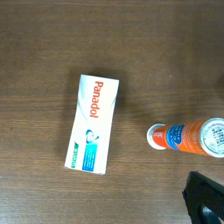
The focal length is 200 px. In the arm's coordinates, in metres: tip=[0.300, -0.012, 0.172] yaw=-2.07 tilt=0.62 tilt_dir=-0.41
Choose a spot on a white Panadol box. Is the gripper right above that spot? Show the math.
White Panadol box: pixel (92, 123)
Where the gripper would land: (96, 159)
Error right in the image ≈ -0.005 m
Error up in the image ≈ 0.044 m
Image right, in the arm's axes = (cos(yaw), sin(yaw)) = (cos(-2.07), sin(-2.07)) = (-0.479, -0.878)
Image up, in the arm's axes = (-sin(yaw), cos(yaw)) = (0.878, -0.479)
Move = error right · image right + error up · image up = -0.005 · (-0.479, -0.878) + 0.044 · (0.878, -0.479) = (0.041, -0.017) m
Goal = tip + move = (0.300, -0.012) + (0.041, -0.017) = (0.341, -0.029) m
Distance to move = √(0.041² + (-0.017)²) = 0.044 m
Lined up (within 0.02 m)? 0.044 ≥ 0.02, so no
